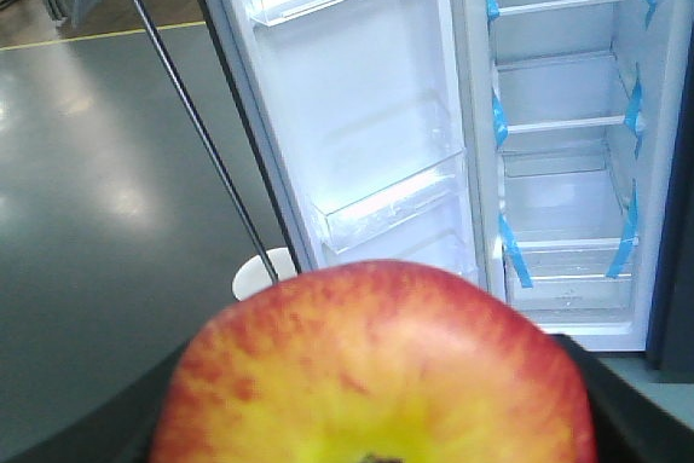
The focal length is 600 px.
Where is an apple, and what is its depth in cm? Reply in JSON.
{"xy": [369, 395], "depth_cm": 8.2}
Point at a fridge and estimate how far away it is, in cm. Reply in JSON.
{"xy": [463, 114], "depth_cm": 101.5}
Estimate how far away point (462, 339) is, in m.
0.09
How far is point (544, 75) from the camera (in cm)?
151.0
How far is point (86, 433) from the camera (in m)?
0.08
